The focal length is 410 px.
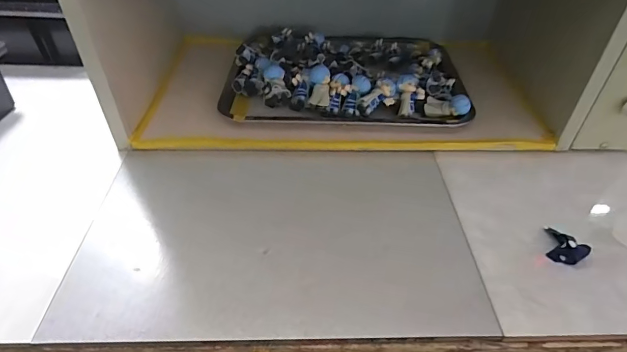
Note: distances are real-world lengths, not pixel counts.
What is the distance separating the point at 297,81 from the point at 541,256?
361mm

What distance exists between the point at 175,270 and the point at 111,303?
0.200 feet

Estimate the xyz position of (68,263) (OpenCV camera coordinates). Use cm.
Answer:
(-23.9, 8.5, 39.7)

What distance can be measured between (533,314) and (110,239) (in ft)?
1.354

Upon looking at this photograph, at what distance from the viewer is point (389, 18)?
31.15 inches

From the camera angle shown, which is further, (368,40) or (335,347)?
(368,40)

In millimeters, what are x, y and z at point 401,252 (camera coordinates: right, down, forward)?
(92, 79, 422)

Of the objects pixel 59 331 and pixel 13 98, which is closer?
pixel 59 331

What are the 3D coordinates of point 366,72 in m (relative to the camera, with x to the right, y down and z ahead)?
(0.077, -0.150, 0.590)

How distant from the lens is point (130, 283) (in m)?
0.382

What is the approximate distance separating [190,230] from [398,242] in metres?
0.222

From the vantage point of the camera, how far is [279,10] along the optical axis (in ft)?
2.449

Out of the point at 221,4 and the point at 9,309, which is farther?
the point at 221,4

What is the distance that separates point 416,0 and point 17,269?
743 mm

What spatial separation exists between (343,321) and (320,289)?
39mm

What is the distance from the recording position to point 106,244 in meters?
0.414

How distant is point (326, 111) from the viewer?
22.01 inches

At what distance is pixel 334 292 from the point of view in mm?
383

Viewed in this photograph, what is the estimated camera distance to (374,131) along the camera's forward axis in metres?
0.532

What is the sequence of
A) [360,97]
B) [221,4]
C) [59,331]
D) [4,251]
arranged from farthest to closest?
[221,4] > [360,97] > [4,251] > [59,331]

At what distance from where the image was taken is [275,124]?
1.771 feet

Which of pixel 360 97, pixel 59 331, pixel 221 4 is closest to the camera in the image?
pixel 59 331

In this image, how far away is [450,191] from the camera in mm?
478
